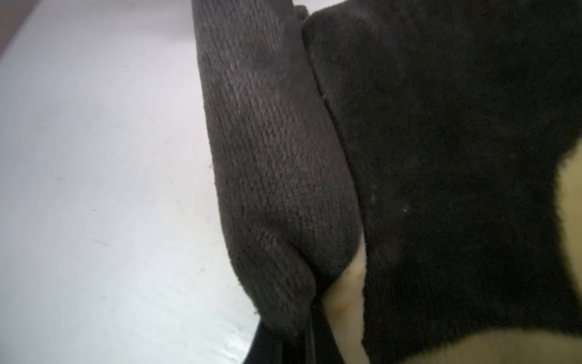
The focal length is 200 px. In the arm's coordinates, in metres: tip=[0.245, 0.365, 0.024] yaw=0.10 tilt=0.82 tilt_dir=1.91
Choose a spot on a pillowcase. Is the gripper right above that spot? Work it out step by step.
Pillowcase: at (277, 189)
Going straight down, the gripper lands at: (299, 291)
Error right in the image ≈ 0.003 m
Error up in the image ≈ 0.039 m
Image right, in the arm's axes = (cos(yaw), sin(yaw)) = (cos(0.10), sin(0.10)) = (0.995, 0.100)
Image up, in the arm's axes = (-sin(yaw), cos(yaw)) = (-0.100, 0.995)
Move = error right · image right + error up · image up = 0.003 · (0.995, 0.100) + 0.039 · (-0.100, 0.995) = (-0.001, 0.039) m
Goal = tip + move = (0.245, 0.365) + (-0.001, 0.039) = (0.244, 0.404) m
Length of the move = √((-0.001)² + 0.039²) = 0.039 m
Lined up (within 0.02 m)? 0.039 ≥ 0.02, so no
